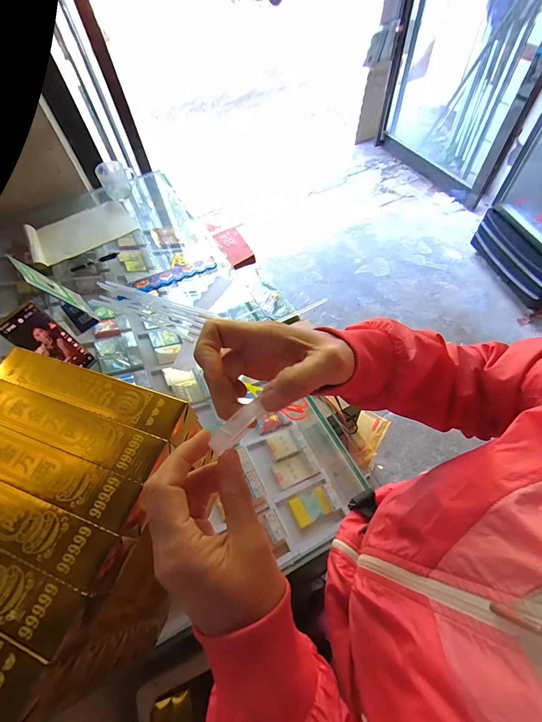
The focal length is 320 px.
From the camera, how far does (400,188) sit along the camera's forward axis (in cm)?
215.8

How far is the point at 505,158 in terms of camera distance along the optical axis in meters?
2.012

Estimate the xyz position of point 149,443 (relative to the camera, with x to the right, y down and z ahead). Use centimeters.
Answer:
(-11.7, 7.9, 30.8)

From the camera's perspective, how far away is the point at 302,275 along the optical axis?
1819mm

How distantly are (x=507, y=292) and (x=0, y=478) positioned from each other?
2175mm

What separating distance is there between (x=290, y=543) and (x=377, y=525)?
0.372 meters

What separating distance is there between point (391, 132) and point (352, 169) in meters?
0.351

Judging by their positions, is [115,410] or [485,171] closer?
[115,410]

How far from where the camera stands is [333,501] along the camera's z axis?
2.213 feet

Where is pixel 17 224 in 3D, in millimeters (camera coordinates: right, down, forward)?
(-737, -397, 932)

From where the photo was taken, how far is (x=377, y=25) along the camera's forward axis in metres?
1.898

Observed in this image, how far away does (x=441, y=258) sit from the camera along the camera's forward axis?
1.870 meters

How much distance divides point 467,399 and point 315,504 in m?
0.451

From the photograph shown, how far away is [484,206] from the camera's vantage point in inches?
82.45

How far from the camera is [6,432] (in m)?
0.321

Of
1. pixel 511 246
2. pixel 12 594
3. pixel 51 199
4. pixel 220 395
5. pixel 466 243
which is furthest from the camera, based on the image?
pixel 466 243

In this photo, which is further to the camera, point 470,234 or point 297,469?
point 470,234

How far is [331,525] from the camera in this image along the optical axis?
25.74 inches

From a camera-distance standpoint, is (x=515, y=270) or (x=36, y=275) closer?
(x=36, y=275)

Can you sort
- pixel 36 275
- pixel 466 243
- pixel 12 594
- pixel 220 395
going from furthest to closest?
pixel 466 243 > pixel 36 275 > pixel 12 594 > pixel 220 395

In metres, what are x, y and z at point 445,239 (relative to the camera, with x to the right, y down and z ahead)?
(1.048, -0.730, 1.926)

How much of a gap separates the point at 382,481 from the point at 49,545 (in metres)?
1.290

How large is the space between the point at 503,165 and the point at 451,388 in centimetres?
248.4
